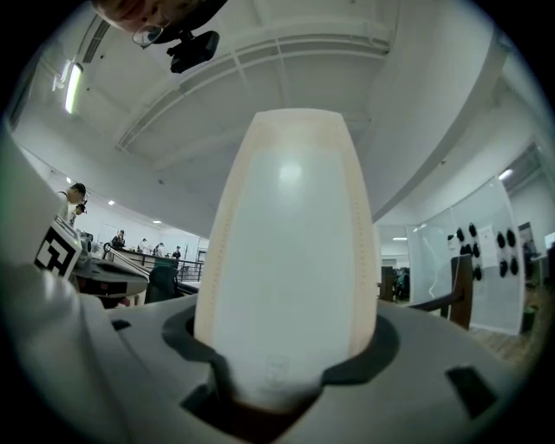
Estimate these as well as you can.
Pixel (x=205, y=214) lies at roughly four hundred ninety-nine centimetres from the camera.
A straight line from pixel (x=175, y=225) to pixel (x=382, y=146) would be five hundred seventy-two centimetres long.
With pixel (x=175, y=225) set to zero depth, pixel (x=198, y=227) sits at ninety-eight centimetres.
